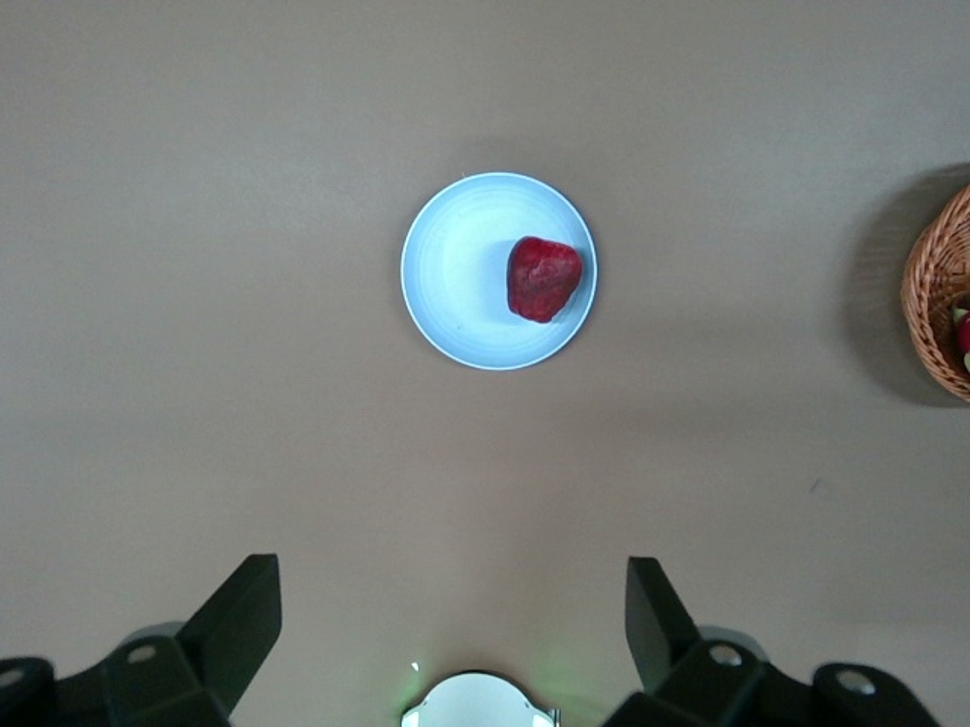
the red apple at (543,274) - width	67 mm
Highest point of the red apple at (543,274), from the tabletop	52 mm
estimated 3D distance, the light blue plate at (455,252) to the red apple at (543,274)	105 mm
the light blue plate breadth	199 mm
